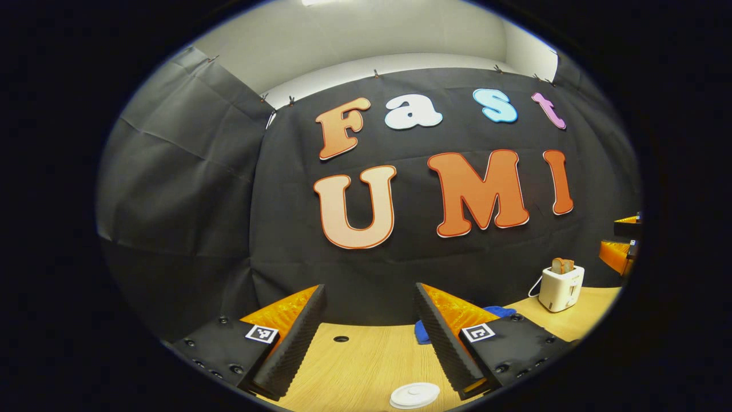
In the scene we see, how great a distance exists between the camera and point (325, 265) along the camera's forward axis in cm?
65.7

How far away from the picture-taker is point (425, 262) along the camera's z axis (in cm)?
57.5

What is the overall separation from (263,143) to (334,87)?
0.584 m

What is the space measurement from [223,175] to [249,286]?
0.533 metres

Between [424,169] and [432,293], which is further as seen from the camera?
[424,169]

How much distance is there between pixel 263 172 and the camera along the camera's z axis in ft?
2.547

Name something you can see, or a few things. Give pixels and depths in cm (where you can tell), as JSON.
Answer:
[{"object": "white round lid-like disc", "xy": [414, 395]}, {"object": "white toaster", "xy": [562, 288]}, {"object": "wooden table", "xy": [354, 366]}, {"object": "blue cloth", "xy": [497, 311], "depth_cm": 43.5}]

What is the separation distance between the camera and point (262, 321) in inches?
2.97

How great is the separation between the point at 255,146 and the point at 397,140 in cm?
74.1

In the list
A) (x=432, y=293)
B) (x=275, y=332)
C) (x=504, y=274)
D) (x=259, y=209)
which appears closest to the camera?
(x=275, y=332)

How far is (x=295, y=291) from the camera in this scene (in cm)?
65.5

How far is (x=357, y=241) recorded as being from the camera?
64.1 cm

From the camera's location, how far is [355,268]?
0.637 m

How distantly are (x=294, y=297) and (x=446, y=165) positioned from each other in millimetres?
618

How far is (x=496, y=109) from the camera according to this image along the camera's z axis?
56.0 cm

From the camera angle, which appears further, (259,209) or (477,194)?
(259,209)

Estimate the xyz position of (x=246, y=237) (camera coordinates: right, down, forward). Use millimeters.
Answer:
(-506, 133, 656)

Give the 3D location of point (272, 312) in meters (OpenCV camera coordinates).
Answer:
(-0.061, 0.076, 0.091)
